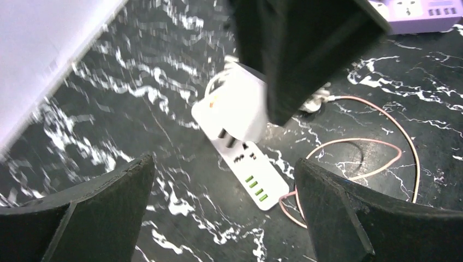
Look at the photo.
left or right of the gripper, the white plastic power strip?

Right

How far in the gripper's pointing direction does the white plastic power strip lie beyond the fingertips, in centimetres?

7.0 centimetres

